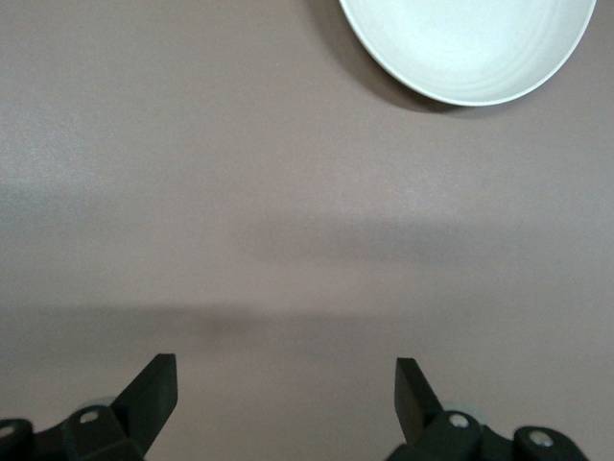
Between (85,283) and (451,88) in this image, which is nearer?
(85,283)

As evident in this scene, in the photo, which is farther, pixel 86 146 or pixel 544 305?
pixel 544 305

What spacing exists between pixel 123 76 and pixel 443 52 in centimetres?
21.2

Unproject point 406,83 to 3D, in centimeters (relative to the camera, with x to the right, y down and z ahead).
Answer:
(6.1, -9.6, 23.5)

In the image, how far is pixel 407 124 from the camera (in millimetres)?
264

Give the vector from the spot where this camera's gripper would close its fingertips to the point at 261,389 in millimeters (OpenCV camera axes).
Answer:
(-23, 45, 93)

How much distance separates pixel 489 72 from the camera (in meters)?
0.267

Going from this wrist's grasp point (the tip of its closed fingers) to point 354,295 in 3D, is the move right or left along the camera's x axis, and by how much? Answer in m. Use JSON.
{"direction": "right", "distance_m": 0.042}

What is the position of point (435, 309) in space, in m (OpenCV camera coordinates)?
(0.095, 0.057, 0.282)

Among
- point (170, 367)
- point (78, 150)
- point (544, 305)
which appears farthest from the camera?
point (544, 305)

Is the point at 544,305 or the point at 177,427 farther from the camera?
the point at 544,305

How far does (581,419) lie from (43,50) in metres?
0.488

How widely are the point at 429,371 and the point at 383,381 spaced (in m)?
0.038

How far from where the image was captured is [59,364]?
0.747 ft

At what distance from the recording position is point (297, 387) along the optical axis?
0.263 meters

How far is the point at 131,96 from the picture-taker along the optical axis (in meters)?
0.223

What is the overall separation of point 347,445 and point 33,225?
0.258m

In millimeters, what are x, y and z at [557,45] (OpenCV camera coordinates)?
(178, -135, 264)

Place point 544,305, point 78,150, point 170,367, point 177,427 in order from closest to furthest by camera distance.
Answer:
point 170,367 < point 78,150 < point 177,427 < point 544,305

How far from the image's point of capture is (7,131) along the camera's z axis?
211 millimetres

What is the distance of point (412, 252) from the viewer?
10.77 inches

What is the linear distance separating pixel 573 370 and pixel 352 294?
0.216 meters

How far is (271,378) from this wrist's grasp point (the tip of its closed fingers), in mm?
103

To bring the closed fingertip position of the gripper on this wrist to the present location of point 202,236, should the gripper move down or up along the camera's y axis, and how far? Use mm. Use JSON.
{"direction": "up", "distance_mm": 61}

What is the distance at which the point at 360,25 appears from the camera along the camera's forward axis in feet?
0.757

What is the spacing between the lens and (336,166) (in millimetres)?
255

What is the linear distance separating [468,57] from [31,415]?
37.3 cm
